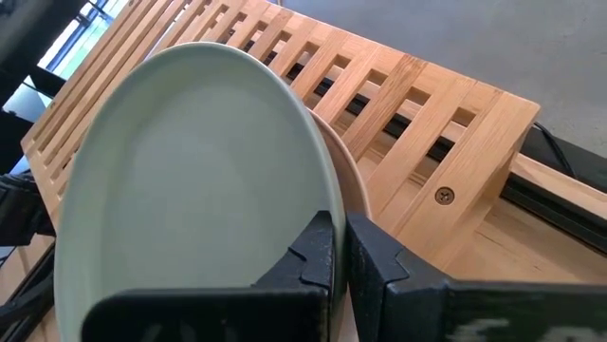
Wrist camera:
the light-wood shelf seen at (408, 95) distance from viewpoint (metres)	0.16
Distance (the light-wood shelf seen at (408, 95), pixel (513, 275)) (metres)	0.19
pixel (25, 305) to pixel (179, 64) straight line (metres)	0.54
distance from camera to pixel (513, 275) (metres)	0.25
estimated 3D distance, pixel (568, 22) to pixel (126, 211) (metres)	1.50
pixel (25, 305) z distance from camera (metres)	0.46
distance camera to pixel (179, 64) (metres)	0.15
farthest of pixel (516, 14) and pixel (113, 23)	pixel (516, 14)
